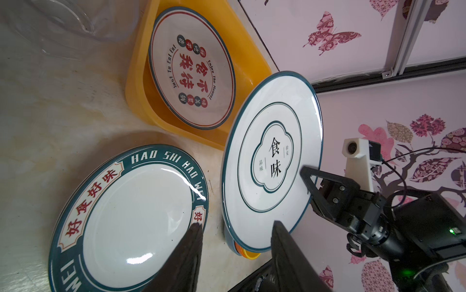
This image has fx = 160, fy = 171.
Which way and how far, on each of its three axes, should the hand travel to reach the top plate near 277,132? [cm]
Answer: 5.6 to the right; 0.3 up; 12.6 forward
